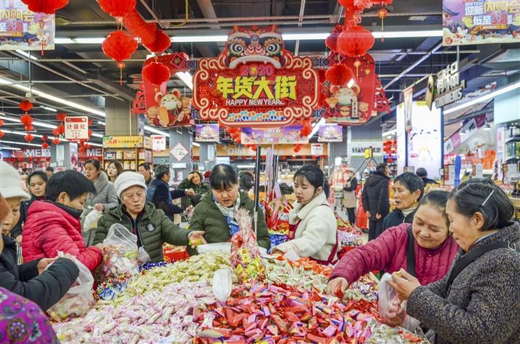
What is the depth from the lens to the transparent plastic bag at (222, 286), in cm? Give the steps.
Edges: (222, 268), (222, 302)
True span parallel to the image plane ≈ 16.3 cm
Span in the image = 302 - 268 = 34 px
Focal length ≈ 370 px
Depth = focal length * true span / span in the image = 370 * 16.3 / 34 = 177.4 cm
